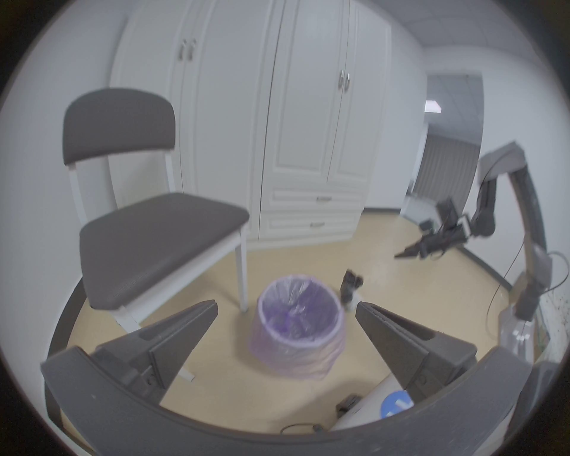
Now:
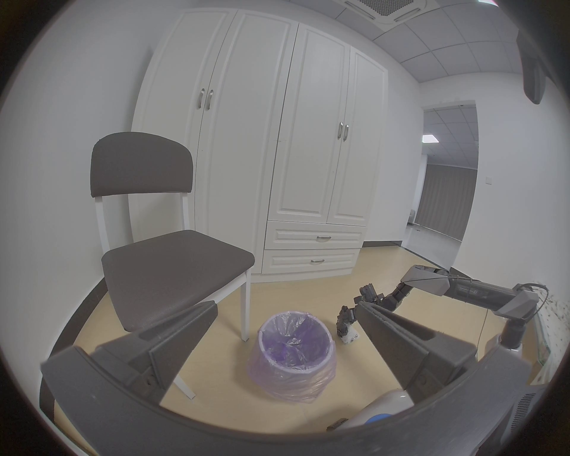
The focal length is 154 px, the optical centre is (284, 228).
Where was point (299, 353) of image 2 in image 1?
[304, 322]
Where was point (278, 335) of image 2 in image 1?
[279, 303]
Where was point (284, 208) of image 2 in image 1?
[281, 165]
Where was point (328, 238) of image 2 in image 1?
[328, 199]
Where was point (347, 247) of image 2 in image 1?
[348, 209]
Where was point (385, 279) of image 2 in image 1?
[385, 244]
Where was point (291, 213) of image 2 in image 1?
[288, 170]
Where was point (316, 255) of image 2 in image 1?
[316, 218]
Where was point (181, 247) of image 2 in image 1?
[163, 208]
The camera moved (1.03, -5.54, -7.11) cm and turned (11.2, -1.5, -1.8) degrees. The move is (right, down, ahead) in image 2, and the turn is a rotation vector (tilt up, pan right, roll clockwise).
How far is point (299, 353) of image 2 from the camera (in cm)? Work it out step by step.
Match in image 1: (304, 322)
Lens distortion: too large to triangulate
Estimated depth ≈ 42.9 cm
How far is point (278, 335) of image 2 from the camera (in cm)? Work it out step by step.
Match in image 1: (279, 303)
Lens distortion: too large to triangulate
Estimated depth ≈ 44.4 cm
